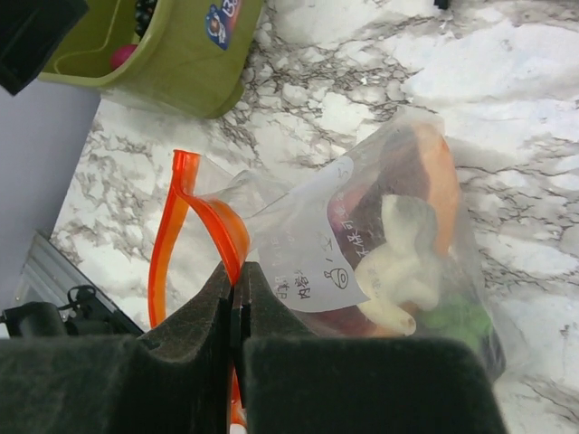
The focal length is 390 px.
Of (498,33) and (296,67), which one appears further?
(296,67)

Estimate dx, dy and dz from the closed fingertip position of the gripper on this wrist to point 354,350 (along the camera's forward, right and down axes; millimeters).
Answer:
(-114, 25, -8)

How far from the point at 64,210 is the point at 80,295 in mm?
173

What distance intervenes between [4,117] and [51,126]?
7.3cm

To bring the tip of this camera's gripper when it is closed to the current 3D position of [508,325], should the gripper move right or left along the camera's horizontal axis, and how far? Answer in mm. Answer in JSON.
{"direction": "right", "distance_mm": 195}

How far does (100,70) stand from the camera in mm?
550

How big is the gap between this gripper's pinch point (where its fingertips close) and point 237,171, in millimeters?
350

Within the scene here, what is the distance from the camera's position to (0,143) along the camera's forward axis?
592 millimetres

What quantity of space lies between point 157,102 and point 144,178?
16.8 cm

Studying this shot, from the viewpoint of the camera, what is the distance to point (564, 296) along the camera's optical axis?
0.315 metres

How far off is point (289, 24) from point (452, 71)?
208 millimetres

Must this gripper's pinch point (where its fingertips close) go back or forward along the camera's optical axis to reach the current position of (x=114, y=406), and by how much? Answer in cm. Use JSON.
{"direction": "back", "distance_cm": 11.7}

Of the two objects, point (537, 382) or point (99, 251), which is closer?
point (537, 382)

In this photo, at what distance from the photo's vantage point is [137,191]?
57.6 centimetres

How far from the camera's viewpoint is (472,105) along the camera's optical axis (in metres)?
0.366

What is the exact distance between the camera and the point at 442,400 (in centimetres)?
3.1

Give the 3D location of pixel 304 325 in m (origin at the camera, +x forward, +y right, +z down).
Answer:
(0.084, 0.003, 0.023)

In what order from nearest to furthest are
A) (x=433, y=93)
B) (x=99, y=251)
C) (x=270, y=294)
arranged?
(x=270, y=294) → (x=433, y=93) → (x=99, y=251)

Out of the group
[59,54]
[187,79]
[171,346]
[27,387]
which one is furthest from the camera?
[59,54]

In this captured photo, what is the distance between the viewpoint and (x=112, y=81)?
365 mm

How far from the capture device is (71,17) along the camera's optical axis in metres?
0.259

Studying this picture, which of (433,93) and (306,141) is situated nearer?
(433,93)

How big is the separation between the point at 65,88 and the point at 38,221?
253 millimetres

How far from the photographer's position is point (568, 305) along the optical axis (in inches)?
12.29

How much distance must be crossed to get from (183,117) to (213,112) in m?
0.076

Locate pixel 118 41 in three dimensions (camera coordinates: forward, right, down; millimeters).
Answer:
(577, -260, -269)

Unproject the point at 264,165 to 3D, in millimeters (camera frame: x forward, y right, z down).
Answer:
(468, -31, -62)
